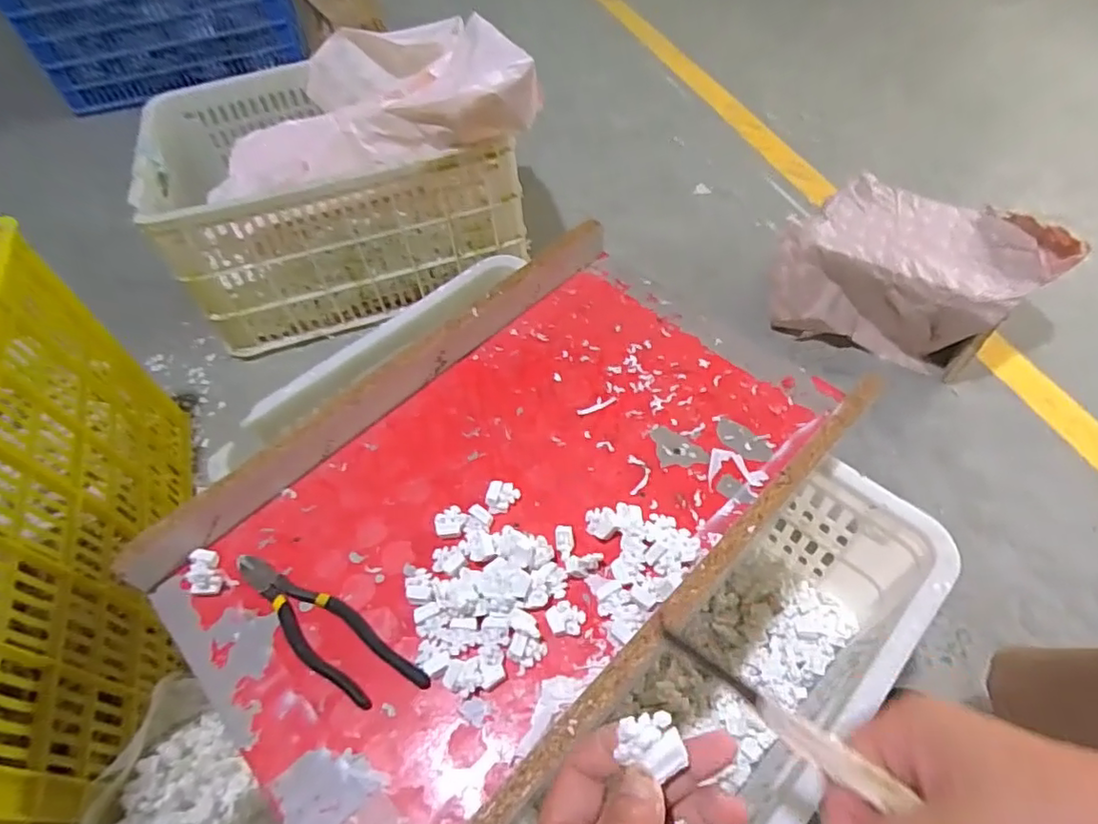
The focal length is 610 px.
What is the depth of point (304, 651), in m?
0.498
